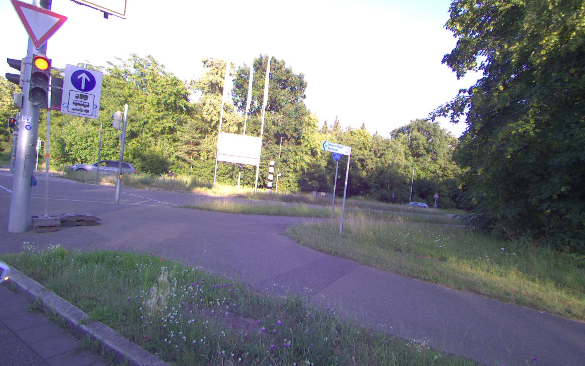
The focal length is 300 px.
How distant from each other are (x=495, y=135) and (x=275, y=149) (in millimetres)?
40339

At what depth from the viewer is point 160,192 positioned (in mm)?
19199

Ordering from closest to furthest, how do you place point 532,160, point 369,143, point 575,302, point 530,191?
point 575,302
point 532,160
point 530,191
point 369,143

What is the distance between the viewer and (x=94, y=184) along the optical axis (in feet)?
59.1

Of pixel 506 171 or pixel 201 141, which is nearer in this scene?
pixel 506 171

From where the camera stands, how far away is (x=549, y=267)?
22.7ft

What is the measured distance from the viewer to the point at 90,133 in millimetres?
38834

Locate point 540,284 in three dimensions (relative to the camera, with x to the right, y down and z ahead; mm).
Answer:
(4736, 1855, 5704)

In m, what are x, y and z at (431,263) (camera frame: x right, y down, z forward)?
(3.00, 1.66, 6.46)

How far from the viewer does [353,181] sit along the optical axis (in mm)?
64782

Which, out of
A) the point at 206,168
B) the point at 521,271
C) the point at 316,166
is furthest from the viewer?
the point at 316,166

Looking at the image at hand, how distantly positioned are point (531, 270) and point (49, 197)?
1475 cm

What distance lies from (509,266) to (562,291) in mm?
1175

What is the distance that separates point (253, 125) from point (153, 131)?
50.4ft

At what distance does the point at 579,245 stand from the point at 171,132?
1968 inches

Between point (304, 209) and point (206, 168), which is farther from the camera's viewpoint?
point (206, 168)

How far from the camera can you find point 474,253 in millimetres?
8232

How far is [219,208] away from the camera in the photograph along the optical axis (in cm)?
1279

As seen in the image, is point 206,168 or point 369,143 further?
point 369,143

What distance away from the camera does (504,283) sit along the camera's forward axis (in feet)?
17.8

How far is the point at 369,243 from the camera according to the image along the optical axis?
8057mm

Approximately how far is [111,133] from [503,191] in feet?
145

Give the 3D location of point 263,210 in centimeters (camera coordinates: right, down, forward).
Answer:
(-127, 119, 1337)
